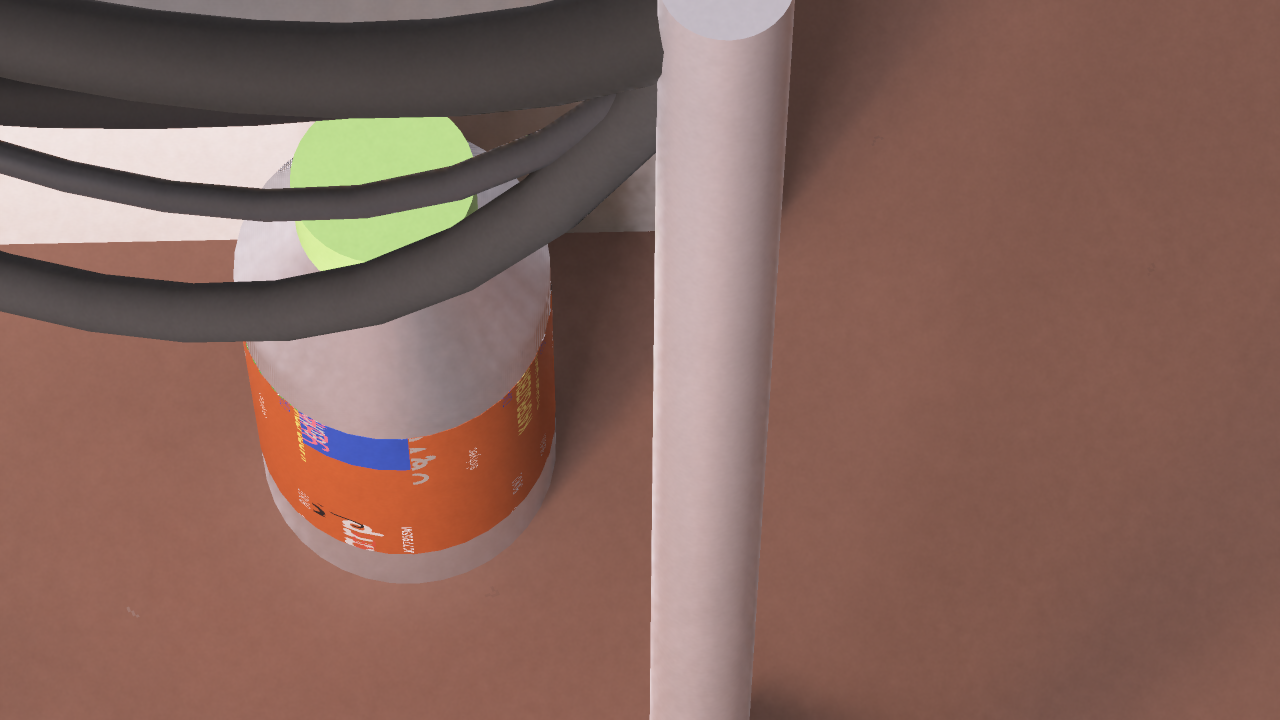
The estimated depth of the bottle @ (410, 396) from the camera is 88 centimetres.
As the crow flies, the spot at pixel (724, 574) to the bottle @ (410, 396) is 24 centimetres.
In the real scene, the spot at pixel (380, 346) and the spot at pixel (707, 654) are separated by 21 centimetres, point to point.
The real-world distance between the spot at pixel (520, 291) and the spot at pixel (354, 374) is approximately 3 centimetres.
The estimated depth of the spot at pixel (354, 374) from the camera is 88 centimetres.
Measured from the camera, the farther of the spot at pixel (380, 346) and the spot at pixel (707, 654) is the spot at pixel (380, 346).
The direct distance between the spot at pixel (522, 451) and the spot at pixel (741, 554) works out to 28 centimetres.
